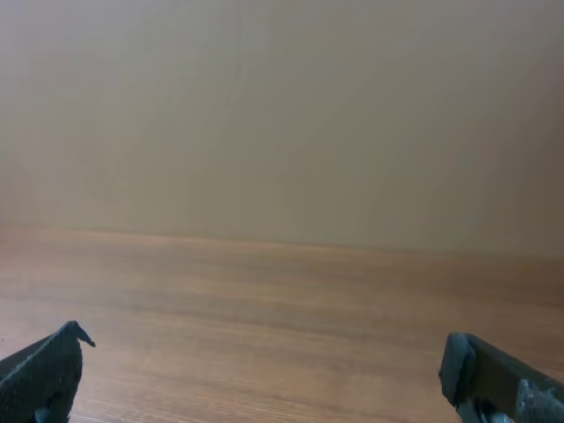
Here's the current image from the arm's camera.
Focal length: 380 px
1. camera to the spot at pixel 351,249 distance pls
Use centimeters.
62.7 cm
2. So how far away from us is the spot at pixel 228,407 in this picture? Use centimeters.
33.7 cm
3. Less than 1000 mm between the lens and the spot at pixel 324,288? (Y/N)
Y
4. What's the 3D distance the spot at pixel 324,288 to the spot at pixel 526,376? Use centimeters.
45.5 cm
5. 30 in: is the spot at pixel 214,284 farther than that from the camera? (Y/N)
N
